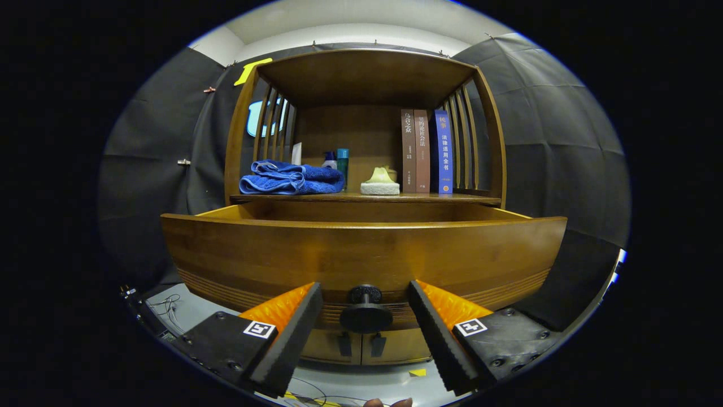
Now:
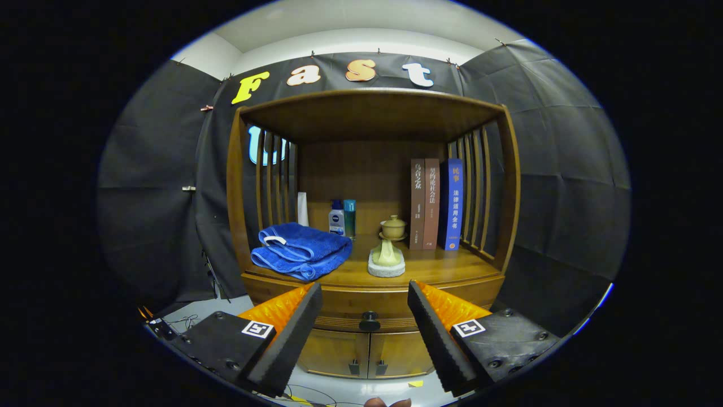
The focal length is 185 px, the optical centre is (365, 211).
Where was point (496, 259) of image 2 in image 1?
[492, 191]
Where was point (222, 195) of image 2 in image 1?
[217, 169]
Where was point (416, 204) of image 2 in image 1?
[407, 146]
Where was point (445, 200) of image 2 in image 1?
[434, 144]
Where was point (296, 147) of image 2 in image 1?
[296, 110]
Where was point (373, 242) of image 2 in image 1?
hidden
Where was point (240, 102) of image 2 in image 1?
[242, 83]
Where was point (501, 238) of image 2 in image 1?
[492, 165]
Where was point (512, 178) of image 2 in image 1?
[491, 113]
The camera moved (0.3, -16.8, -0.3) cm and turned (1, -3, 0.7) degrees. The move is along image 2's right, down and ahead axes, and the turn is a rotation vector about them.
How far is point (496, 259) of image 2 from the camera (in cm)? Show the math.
In image 1: (492, 191)
Lens distortion: too large to triangulate
Estimated depth ≈ 30.2 cm
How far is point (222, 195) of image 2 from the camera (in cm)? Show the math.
In image 1: (217, 169)
Lens distortion: too large to triangulate
Estimated depth ≈ 94.1 cm
